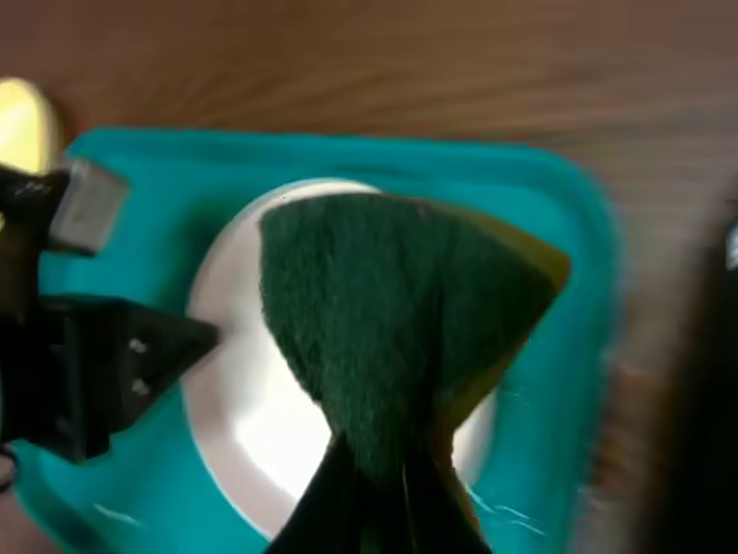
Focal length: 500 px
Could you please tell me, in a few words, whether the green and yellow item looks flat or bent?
Bent out of shape

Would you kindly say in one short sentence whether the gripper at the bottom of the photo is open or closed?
The gripper is closed on the item it is holding.

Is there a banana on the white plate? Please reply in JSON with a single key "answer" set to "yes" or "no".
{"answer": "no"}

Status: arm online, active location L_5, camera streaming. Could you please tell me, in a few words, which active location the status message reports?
L_5

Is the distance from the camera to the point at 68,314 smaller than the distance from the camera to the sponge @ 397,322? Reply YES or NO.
NO

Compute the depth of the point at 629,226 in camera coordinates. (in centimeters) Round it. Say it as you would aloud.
Twenty centimetres

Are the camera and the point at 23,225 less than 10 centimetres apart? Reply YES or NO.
NO

